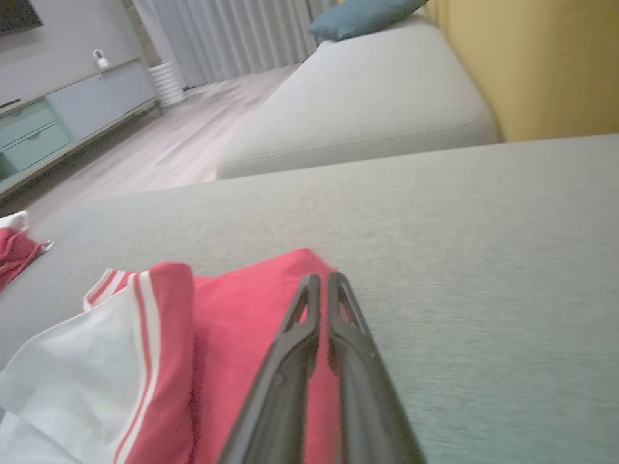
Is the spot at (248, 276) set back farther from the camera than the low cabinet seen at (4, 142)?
No
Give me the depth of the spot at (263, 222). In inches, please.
Maybe 13.2 in.
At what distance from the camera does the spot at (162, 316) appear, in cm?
It's about 16.1 cm away.
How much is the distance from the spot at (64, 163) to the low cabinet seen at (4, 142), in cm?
Somewhere around 67.1 cm.
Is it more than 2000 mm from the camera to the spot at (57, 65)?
Yes
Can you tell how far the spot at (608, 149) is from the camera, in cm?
It's roughly 30.5 cm from the lens.
